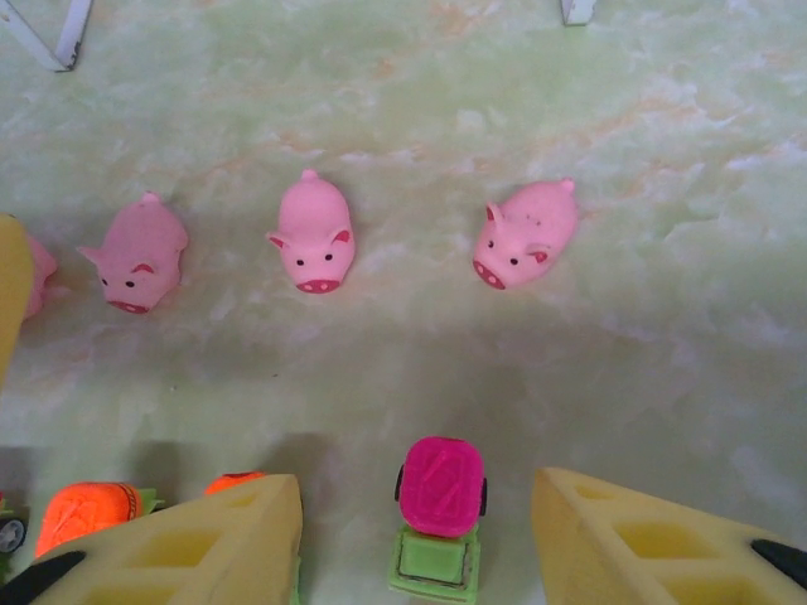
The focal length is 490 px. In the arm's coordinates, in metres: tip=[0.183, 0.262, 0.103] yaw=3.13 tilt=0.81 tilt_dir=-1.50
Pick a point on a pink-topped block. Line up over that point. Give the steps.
Pink-topped block: pixel (441, 511)
Spot straight below the gripper: (434, 495)
Gap right in the image: about 0.002 m
Gap up in the image: about -0.004 m
Image right, in the arm's axes = (cos(yaw), sin(yaw)) = (cos(3.13), sin(3.13)) = (-1.000, 0.012)
Image up, in the arm's axes = (-sin(yaw), cos(yaw)) = (-0.012, -1.000)
Move = gap right * image right + gap up * image up = 0.002 * (-1.000, 0.012) + (-0.004) * (-0.012, -1.000) = (-0.002, 0.004) m
Goal = tip + move = (0.183, 0.262) + (-0.002, 0.004) = (0.181, 0.266) m
Distance to move = sqrt((-0.002)^2 + 0.004^2) = 0.004 m
Lined up before moving (within 0.02 m)? 0.004 < 0.02, so yes
